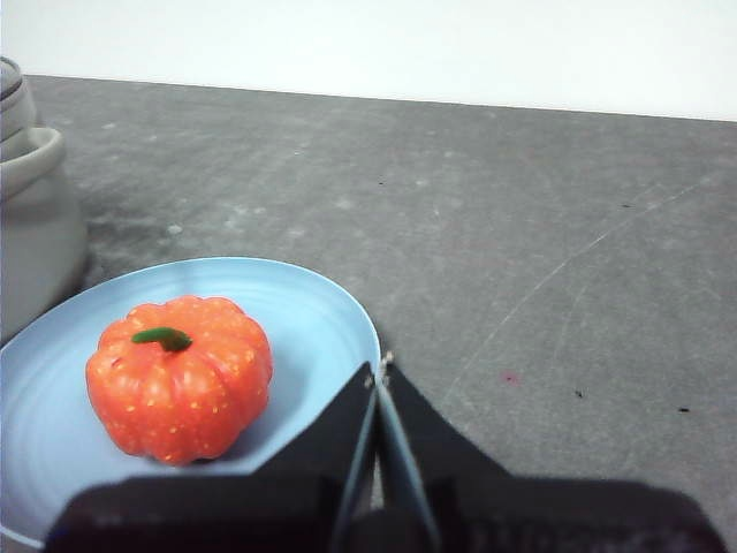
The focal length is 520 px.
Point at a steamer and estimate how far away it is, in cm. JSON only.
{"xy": [33, 220], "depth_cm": 28.1}
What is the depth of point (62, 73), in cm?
85.9
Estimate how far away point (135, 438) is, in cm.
22.3
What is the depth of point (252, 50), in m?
0.77
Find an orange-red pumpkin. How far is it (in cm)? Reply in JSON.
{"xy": [179, 376], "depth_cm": 22.0}
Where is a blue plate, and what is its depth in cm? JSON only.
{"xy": [302, 312], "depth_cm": 33.0}
